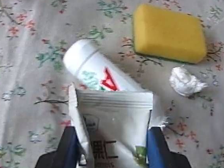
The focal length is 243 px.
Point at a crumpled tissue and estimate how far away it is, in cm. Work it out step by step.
Position in the image: (186, 82)
Edge pixels: (170, 73), (198, 93)
Apparent size = sqrt((198 - 170)^2 + (93 - 73)^2) = 34 px
Actual size ≈ 3.8 cm
Distance = focal length * actual size / apparent size = 243 * 3.8 / 34 = 27.2 cm
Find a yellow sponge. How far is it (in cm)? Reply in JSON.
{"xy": [170, 39], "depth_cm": 26.8}
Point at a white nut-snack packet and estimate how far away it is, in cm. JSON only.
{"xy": [113, 113], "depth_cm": 11.9}
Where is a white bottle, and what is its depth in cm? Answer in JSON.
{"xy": [97, 70], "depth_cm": 21.9}
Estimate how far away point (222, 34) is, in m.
0.347
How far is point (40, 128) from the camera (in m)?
0.208
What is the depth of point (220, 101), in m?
0.284
